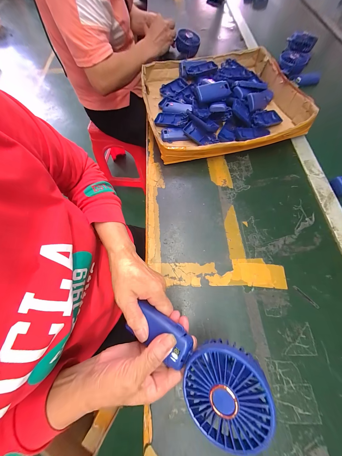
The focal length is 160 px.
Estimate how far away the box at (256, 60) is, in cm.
46.7
